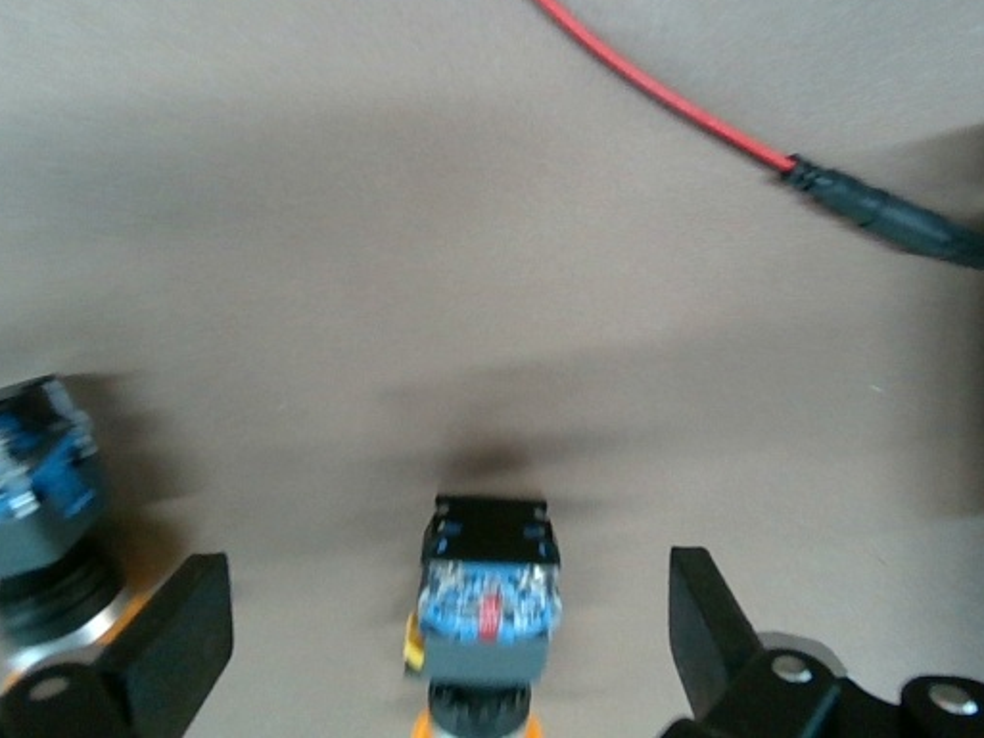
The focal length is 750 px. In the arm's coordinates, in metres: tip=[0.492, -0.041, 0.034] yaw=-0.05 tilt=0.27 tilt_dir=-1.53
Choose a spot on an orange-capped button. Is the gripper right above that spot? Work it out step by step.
Orange-capped button: at (484, 595)
Spot straight below the gripper: (459, 452)
Offset right in the picture ≈ 0.006 m
Offset up in the picture ≈ -0.024 m
Picture right, in the arm's axes = (cos(yaw), sin(yaw)) = (cos(-0.05), sin(-0.05)) = (0.999, -0.050)
Picture up, in the arm's axes = (-sin(yaw), cos(yaw)) = (0.050, 0.999)
Move = offset right · picture right + offset up · picture up = 0.006 · (0.999, -0.050) + (-0.024) · (0.050, 0.999) = (0.005, -0.024) m
Target = tip + move = (0.492, -0.041) + (0.005, -0.024) = (0.497, -0.065) m
Distance to move = √(0.005² + (-0.024)²) = 0.025 m
Lined up (within 0.02 m)? 0.025 ≥ 0.02, so no
